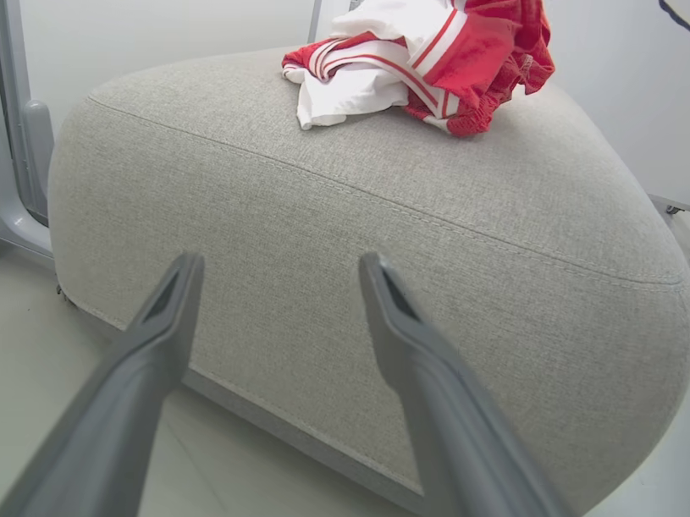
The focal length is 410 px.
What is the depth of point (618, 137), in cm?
120.6
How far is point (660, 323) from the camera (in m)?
0.24
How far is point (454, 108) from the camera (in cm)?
30.9
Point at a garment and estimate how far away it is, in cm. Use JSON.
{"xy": [433, 50], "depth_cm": 29.2}
